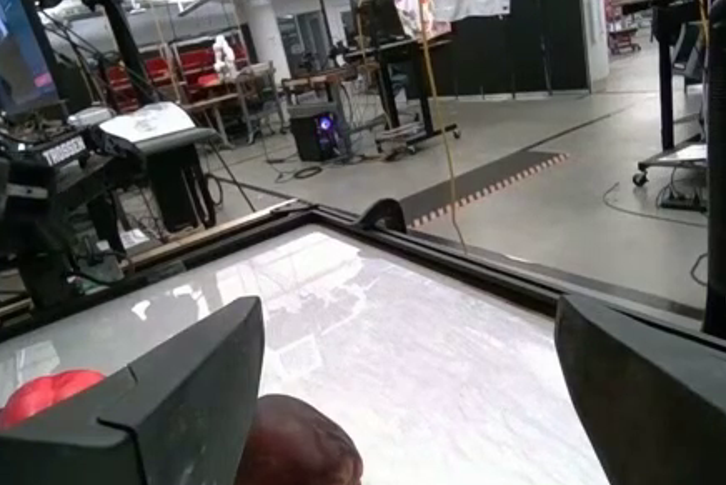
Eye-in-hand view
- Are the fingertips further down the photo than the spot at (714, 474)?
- No.
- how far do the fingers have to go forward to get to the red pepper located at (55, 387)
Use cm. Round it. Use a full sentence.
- Along the tool axis, the red pepper located at (55, 387) sits beyond the tool tip by 21 centimeters.
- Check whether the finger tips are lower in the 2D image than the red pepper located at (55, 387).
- No.
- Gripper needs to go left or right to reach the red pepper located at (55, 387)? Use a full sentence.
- Relative to my fingers, the red pepper located at (55, 387) is on my left.
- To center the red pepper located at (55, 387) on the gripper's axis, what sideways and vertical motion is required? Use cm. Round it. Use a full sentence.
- The sideways and vertical offset from the gripper's axis to the red pepper located at (55, 387) is 22 centimeters left and 17 centimeters down.
